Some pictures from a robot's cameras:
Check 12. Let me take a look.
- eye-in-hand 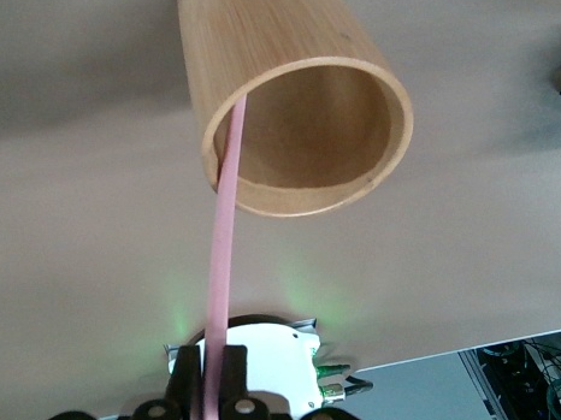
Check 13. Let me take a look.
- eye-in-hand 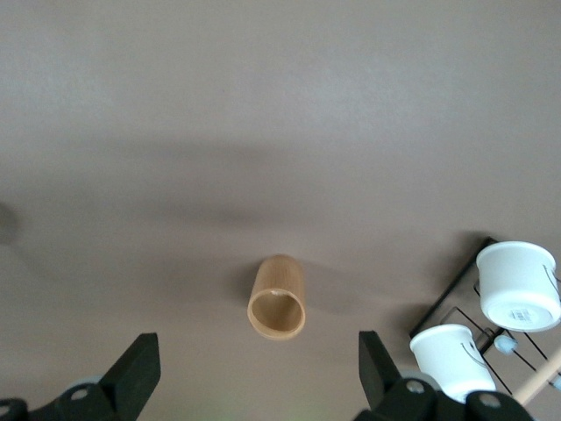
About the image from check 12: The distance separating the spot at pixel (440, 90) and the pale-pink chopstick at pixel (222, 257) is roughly 23.9 centimetres.
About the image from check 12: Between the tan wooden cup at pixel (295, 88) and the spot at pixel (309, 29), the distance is 7.6 centimetres.
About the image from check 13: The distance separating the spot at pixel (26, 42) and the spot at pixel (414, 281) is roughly 72.4 centimetres.
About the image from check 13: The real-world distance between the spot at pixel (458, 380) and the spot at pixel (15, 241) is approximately 75.1 centimetres.
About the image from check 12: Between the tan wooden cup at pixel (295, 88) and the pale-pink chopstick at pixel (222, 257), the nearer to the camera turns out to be the pale-pink chopstick.
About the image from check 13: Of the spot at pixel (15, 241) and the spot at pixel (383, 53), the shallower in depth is the spot at pixel (383, 53).
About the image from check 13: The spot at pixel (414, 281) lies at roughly 58.6 centimetres from the camera.
